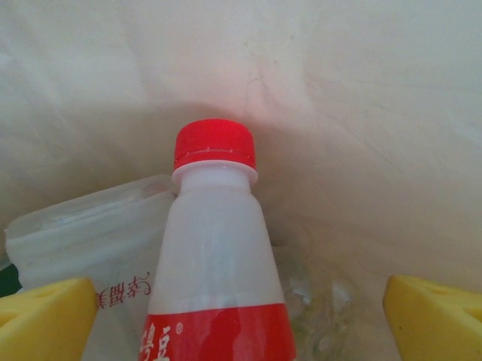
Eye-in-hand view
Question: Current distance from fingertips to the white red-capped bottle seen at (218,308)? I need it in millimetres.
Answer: Looks like 20mm.

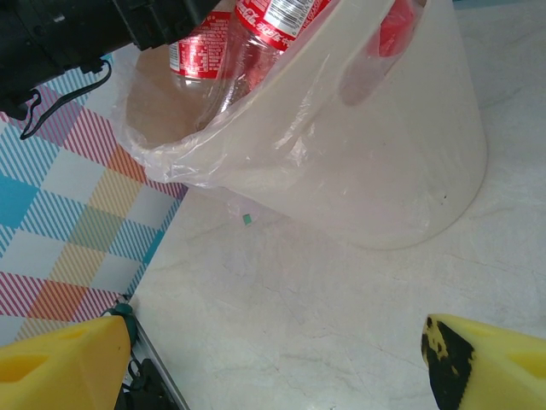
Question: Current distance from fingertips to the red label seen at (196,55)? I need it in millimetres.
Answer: Looks like 214mm.

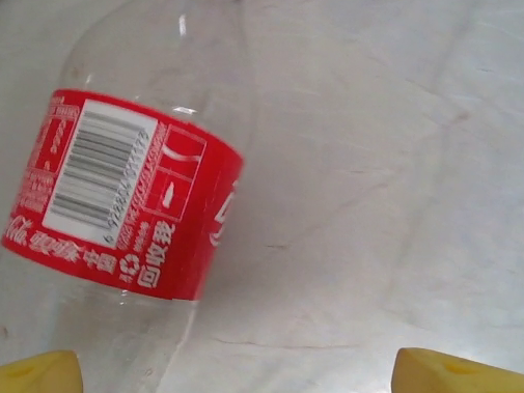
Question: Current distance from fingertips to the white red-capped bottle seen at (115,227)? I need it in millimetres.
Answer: Looks like 46mm.

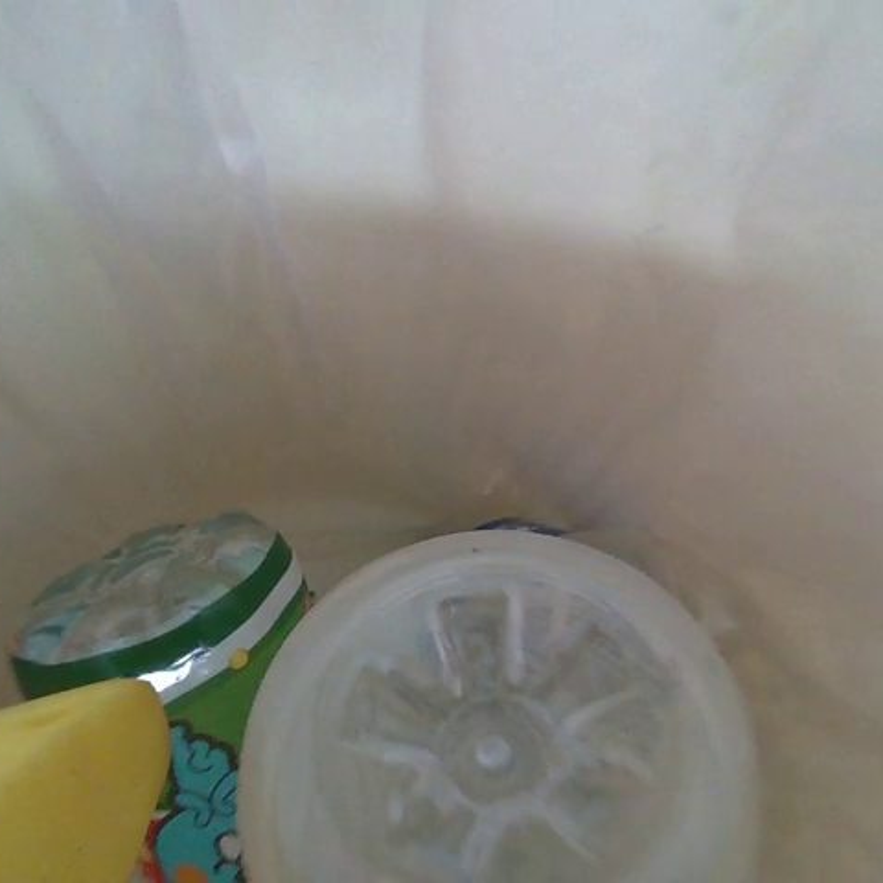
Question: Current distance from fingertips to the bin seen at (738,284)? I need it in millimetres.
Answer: Looks like 77mm.

